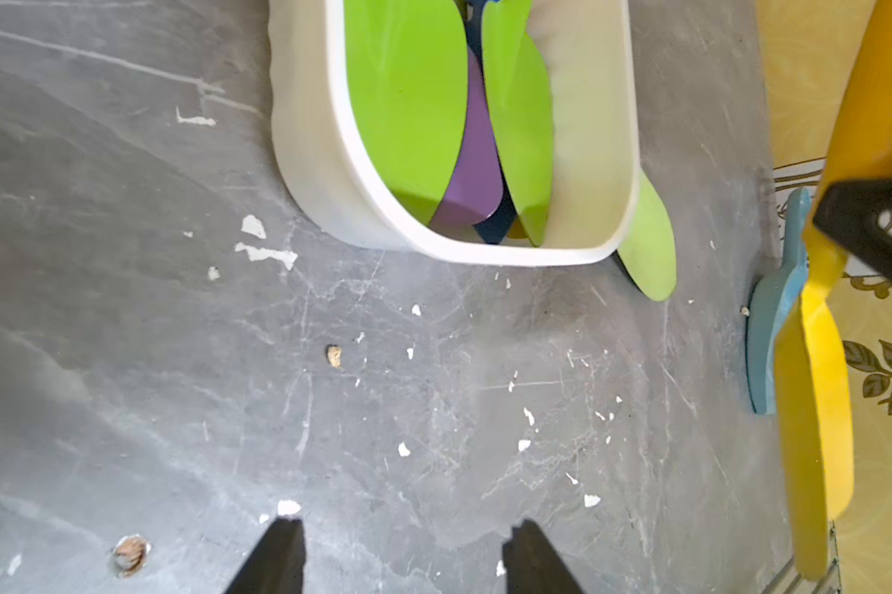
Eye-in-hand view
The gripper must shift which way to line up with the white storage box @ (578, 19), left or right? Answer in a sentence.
That's right.
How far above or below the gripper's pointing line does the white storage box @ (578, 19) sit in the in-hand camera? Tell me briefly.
Around 7.2 cm up, I think.
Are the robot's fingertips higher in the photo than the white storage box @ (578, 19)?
No.
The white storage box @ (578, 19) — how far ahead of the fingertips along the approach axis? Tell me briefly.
The white storage box @ (578, 19): 21.4 cm.
